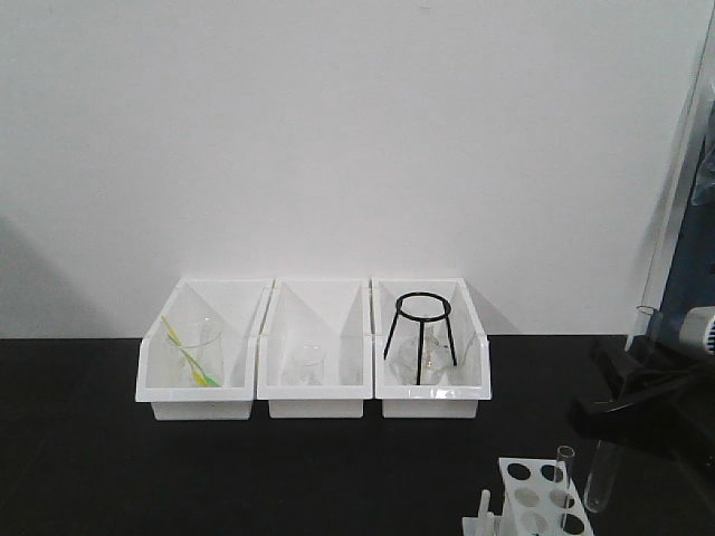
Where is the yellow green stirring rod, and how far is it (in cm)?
(199, 374), 82.9 cm
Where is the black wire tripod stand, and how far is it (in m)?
(399, 314), 0.919 m
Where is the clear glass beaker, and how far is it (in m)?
(201, 334), 0.922 m
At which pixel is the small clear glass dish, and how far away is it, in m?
(307, 361), 0.879 m
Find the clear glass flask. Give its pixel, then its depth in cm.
(423, 359), 84.1 cm
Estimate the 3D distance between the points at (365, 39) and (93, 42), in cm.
38.0
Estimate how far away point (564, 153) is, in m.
0.84
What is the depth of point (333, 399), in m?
0.74
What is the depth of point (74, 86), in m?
0.79
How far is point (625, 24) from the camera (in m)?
0.76
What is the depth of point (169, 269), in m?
0.91
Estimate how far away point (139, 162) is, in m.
0.84
